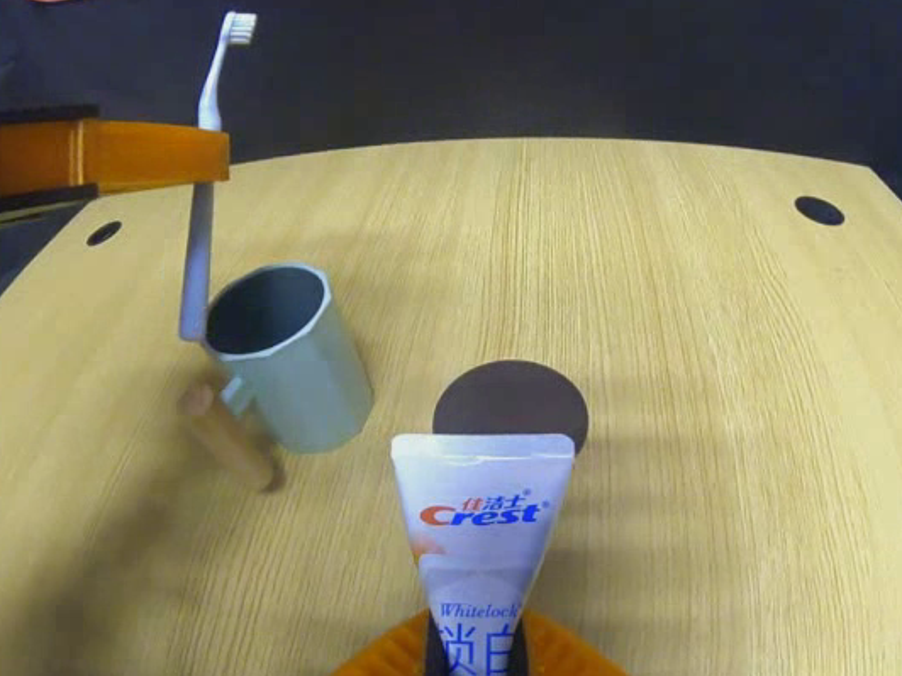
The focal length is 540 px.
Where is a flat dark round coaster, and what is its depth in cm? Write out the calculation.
Position in the image: (511, 404)
Edges: (444, 391), (586, 412)
Size in pixels = √((586 − 444)² + (412 − 391)²) = 144 px
Actual size ≈ 9.0 cm
Depth = focal length × actual size / size in pixels = 540 × 9.0 / 144 = 33.8 cm
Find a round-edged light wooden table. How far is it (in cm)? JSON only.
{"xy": [819, 478], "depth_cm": 26.3}
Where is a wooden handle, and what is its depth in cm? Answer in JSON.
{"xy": [229, 439], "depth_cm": 27.5}
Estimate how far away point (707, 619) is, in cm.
22.9
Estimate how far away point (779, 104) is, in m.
0.437
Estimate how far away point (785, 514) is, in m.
0.255
